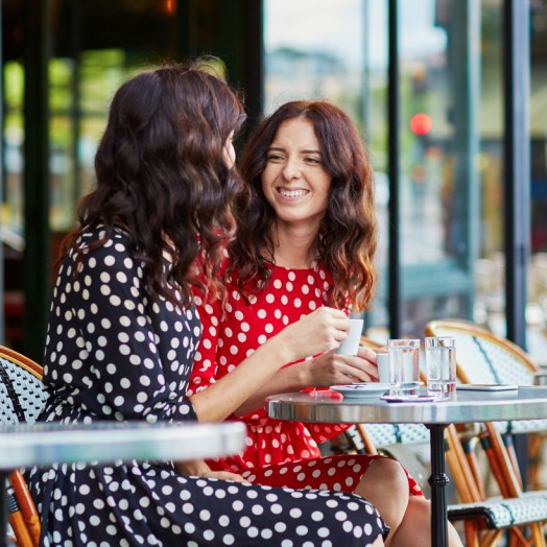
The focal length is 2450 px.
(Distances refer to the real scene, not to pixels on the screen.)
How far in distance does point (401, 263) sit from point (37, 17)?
291 centimetres

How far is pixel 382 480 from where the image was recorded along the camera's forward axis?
16.1 feet

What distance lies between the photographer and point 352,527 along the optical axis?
4.20 m

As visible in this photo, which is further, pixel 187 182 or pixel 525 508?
pixel 525 508

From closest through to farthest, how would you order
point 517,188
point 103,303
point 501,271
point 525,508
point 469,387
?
point 103,303, point 469,387, point 525,508, point 517,188, point 501,271

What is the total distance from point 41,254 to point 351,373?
733cm

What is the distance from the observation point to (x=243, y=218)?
18.6 ft

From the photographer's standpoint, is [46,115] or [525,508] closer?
[525,508]

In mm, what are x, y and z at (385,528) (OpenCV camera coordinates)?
(204, 464, 4442)

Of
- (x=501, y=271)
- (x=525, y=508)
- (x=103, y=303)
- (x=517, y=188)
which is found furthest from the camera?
(x=501, y=271)

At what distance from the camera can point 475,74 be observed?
12.1 metres

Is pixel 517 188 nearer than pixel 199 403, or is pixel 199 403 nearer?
pixel 199 403

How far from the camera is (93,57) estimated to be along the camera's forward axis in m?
13.7

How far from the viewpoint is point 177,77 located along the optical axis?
4.54m

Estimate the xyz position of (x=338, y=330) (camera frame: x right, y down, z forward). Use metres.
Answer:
(0.13, 0.11, 4.76)

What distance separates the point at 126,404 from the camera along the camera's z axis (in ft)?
13.7

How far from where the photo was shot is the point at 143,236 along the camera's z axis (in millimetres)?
4320

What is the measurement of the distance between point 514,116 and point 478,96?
3093 mm

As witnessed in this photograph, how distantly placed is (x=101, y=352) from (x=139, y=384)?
87 millimetres

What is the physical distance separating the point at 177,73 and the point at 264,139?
1.22 meters

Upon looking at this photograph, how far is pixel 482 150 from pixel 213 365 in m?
8.86

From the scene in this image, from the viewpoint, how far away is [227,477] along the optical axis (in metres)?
4.64

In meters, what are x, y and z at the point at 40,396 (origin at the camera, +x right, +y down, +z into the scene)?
(-0.49, 0.26, 5.16)
